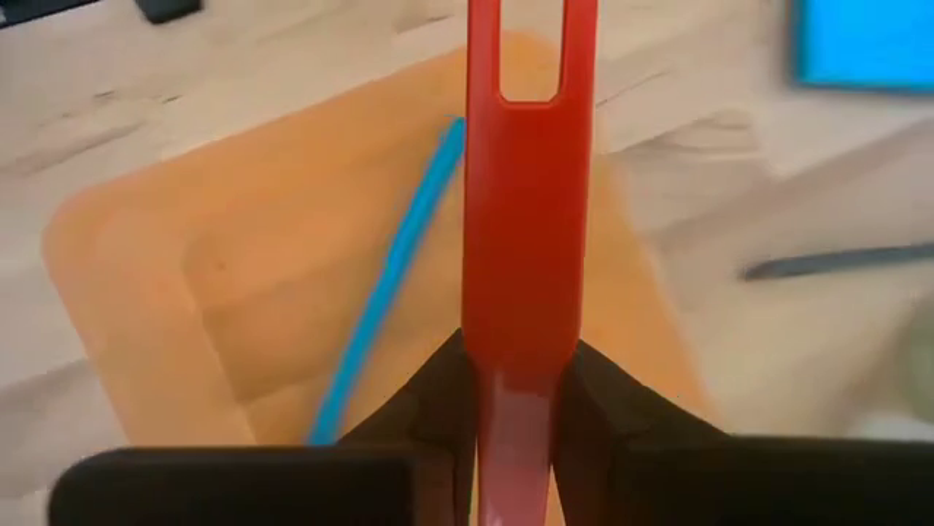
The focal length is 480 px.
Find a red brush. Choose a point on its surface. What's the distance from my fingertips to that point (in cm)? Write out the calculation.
Where the fingertips would meet: at (509, 347), depth ≈ 10.9 cm
Red brush: at (521, 192), depth ≈ 8.1 cm
Forward = object depth - fingertip depth = 8.1 - 10.9 = -2.8 cm
Right of the fingertips ≈ -0.1 cm
Down from the fingertips ≈ -3.1 cm
Distance = √(forward² + right² + down²) = √((-2.8)² + (-0.1)² + (-3.1)²) = 4.2 cm
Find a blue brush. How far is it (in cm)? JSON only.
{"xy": [388, 285], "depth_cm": 21.7}
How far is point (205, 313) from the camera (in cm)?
21.3
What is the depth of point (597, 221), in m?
0.242
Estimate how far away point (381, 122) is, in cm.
22.9
